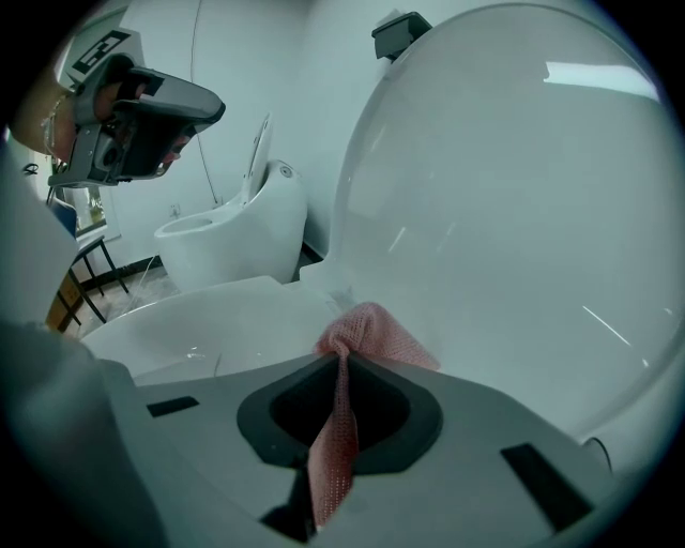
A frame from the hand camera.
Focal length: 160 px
Prompt: Point x=226, y=223 — depth? Give it in mm.
Response: Approximately 457 mm

Prompt: How far does the camera sit from the cloth? Give it in mm. If something is missing from the image, reply absent.
Response: Approximately 111 mm

